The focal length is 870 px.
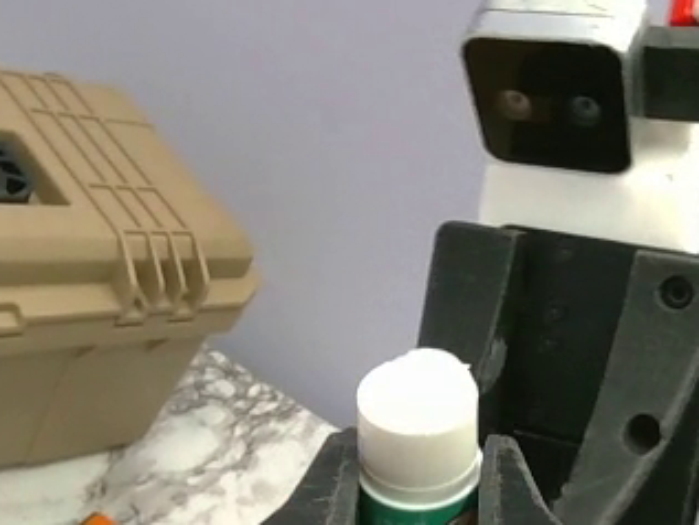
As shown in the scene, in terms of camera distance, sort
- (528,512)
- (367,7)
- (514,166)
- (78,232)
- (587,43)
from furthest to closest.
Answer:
(367,7), (78,232), (514,166), (587,43), (528,512)

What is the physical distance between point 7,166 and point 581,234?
44.4 cm

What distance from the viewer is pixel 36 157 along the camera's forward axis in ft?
1.944

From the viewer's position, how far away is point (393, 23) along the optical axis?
761 millimetres

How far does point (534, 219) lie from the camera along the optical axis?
0.228 meters

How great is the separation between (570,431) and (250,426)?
0.639m

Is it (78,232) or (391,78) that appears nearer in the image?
(78,232)

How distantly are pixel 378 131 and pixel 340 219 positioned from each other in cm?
9.4

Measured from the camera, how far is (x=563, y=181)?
0.739ft

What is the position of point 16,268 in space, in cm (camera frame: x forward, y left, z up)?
(51.8, 18.6, -0.4)

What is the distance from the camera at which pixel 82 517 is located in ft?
2.137

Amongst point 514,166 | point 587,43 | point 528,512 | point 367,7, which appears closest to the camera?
point 528,512

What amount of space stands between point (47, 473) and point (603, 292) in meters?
0.567

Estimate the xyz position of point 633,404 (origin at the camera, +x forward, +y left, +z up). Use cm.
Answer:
(18.1, -6.2, -3.1)

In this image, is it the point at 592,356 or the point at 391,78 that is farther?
the point at 391,78

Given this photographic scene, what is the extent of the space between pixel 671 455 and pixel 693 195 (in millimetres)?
66

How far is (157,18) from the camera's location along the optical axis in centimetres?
83.5

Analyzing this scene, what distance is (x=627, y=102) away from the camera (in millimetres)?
201

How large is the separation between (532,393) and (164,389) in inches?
20.24

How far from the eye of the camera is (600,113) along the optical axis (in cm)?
20.6

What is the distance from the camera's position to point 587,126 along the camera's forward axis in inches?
8.30

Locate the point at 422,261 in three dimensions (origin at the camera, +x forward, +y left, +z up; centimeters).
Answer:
(82.8, -7.1, 0.1)
